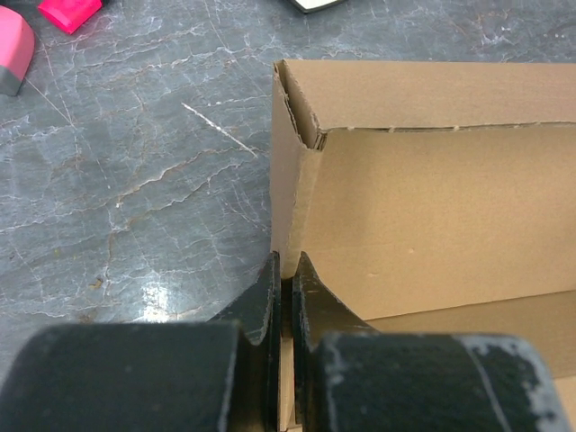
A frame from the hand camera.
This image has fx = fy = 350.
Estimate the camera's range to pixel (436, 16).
About 31.8 centimetres.
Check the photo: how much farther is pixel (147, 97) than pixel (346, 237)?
About 6.0 centimetres.
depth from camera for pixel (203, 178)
About 25.1 centimetres.
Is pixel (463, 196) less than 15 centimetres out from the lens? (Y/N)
N.
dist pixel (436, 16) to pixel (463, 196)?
About 21.2 centimetres.
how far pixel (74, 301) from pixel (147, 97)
About 14.8 centimetres.
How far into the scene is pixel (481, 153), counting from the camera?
About 18.5 centimetres.
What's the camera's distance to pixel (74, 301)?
About 22.2 centimetres.
